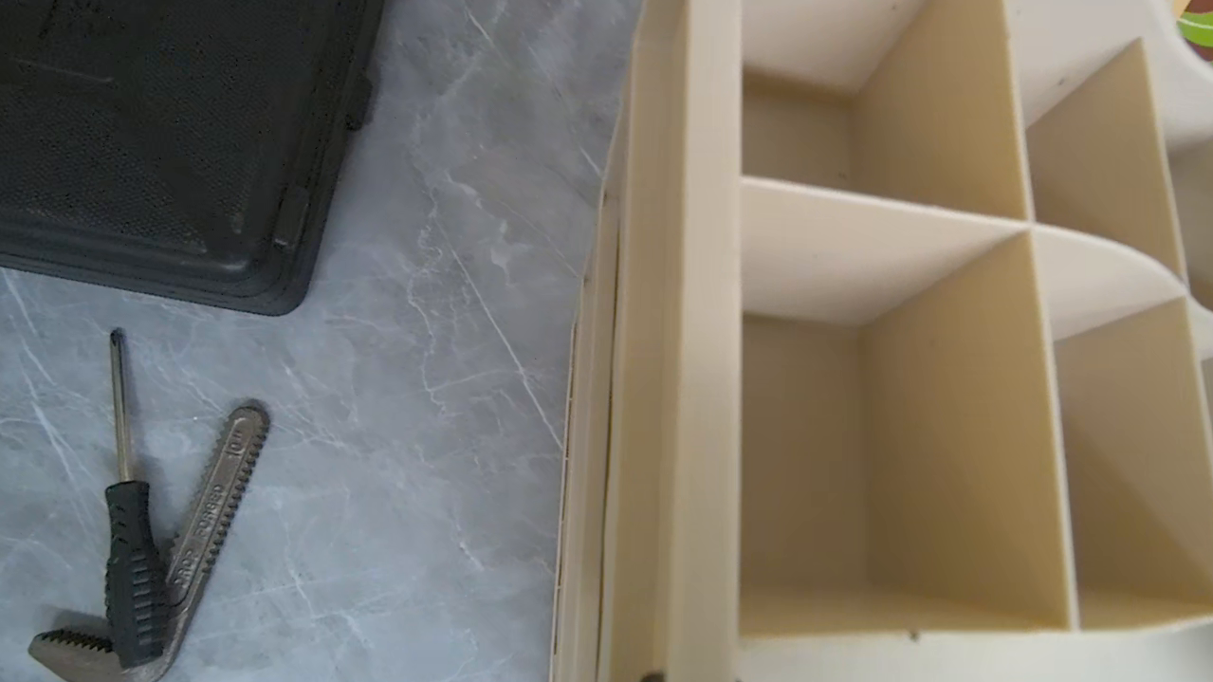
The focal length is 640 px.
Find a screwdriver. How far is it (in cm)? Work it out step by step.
Location: (137, 565)
Edges: (110, 334), (142, 663)
Span in pixels = √((142 - 110)² + (663 - 334)²) = 331 px
Real span ≈ 14.4 cm
Depth = focal length × real span / span in pixels = 640 × 14.4 / 331 = 27.8 cm
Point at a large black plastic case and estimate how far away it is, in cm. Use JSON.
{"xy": [86, 99], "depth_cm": 26.8}
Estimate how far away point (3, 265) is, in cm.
29.2
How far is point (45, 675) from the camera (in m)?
0.277
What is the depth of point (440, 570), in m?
0.322
